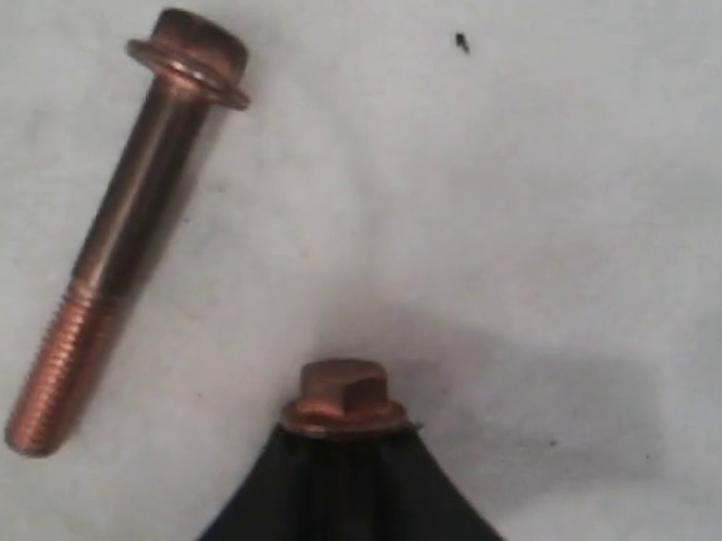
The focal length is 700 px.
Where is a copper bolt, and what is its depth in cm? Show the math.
Pixel: (197, 61)
Edge pixels: (82, 407), (204, 20)
Apparent size = sqrt((204 - 82)^2 + (407 - 20)^2) = 406 px
True size ≈ 6.1 cm
Depth = focal length * true size / apparent size = 700 * 6.1 / 406 = 10.5 cm
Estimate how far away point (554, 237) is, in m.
0.112
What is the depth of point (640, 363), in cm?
11.3
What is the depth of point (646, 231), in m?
0.112
